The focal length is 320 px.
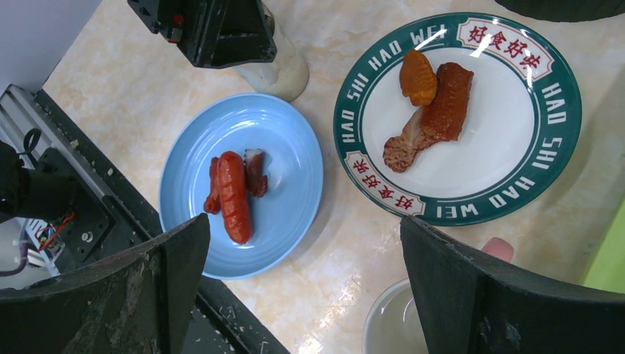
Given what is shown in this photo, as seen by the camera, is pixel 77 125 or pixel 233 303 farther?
pixel 77 125

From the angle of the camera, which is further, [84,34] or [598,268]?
[84,34]

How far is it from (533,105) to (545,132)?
1.06 inches

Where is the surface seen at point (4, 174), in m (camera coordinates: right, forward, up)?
(-0.339, 0.346, 0.005)

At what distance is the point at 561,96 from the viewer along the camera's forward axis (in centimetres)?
25.3

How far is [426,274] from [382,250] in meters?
0.180

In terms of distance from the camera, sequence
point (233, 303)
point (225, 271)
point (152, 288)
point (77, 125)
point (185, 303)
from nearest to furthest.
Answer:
point (152, 288) → point (185, 303) → point (225, 271) → point (233, 303) → point (77, 125)

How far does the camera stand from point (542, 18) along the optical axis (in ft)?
0.943

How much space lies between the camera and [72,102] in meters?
0.508

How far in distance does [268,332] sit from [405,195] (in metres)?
0.192

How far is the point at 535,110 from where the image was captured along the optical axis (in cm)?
26.6

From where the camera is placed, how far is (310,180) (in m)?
0.319

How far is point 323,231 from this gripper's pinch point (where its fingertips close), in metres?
0.170

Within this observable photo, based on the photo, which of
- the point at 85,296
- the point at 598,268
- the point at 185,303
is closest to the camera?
the point at 85,296

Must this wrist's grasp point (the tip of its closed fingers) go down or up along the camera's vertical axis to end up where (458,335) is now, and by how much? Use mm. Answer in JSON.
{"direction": "down", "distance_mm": 25}

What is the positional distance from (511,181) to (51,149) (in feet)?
1.971

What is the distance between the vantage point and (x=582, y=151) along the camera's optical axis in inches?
10.07

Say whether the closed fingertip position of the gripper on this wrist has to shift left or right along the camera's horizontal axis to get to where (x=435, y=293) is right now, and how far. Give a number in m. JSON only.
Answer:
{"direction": "right", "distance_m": 0.046}

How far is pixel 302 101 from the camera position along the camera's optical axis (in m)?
0.359

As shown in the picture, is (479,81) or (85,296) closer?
(85,296)

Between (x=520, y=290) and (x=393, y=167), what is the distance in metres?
0.231

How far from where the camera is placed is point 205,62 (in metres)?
0.227

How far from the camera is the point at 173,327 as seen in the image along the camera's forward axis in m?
0.108

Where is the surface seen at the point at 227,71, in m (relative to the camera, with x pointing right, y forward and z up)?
(-0.109, 0.408, 0.138)

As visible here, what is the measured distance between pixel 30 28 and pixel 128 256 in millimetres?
700

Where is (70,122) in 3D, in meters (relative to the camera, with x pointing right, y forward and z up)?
(-0.393, 0.511, 0.092)

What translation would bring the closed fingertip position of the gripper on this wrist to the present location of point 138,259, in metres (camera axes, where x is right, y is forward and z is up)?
(-0.046, -0.059, -0.002)
